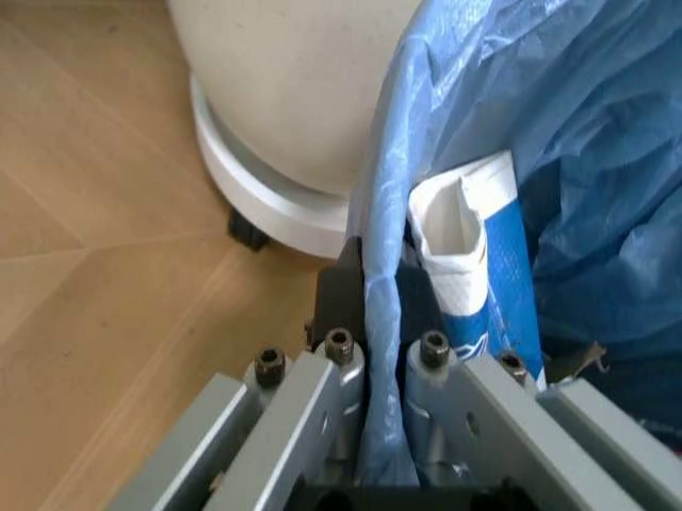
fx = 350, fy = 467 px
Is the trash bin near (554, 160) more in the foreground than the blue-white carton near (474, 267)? no
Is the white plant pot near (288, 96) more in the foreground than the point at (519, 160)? no
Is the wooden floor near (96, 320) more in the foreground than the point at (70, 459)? no
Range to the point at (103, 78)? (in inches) 21.5 inches
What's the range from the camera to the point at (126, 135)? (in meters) 0.511 meters
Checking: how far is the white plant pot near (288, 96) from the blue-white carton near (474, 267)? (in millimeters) 188 millimeters
